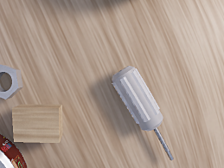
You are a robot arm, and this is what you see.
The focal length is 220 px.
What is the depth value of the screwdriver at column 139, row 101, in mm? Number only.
171
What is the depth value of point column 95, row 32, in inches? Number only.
7.4
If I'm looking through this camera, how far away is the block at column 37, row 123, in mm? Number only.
161
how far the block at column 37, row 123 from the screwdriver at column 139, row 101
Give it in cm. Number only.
8.0
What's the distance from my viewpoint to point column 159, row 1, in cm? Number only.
19.3
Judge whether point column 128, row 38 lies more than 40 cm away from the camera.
Nope
